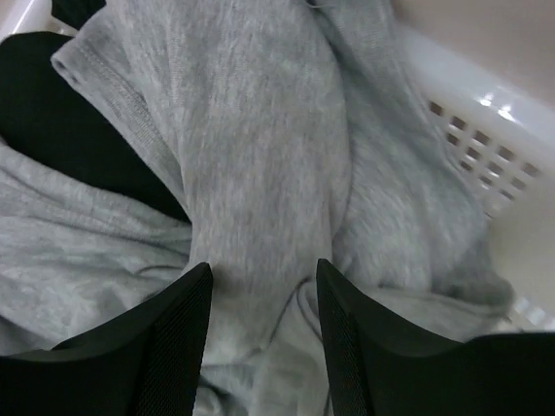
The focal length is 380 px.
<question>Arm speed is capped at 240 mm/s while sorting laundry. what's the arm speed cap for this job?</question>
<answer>240 mm/s</answer>
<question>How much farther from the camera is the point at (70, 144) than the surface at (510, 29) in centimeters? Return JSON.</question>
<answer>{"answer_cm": 4.6}</answer>
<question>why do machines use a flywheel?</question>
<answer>It stores rotational energy and smooths out changes in speed.</answer>
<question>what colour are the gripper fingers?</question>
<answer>Black</answer>
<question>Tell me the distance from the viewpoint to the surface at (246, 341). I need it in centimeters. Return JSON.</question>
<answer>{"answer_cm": 15.0}</answer>
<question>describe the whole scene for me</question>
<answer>Crumpled grey fabric fills most of the view, with a black piece showing at the left. A pale plastic surface with small square holes is on the right, like the side of a basket. Two dark gripper fingers reach in from the bottom edge.</answer>
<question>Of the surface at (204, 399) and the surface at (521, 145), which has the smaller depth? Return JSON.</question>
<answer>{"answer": "surface at (521, 145)"}</answer>
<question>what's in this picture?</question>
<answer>A gripper's two dark fingers are over a pile of grey fabric, with some black material beside it, in what looks like a white plastic basket.</answer>
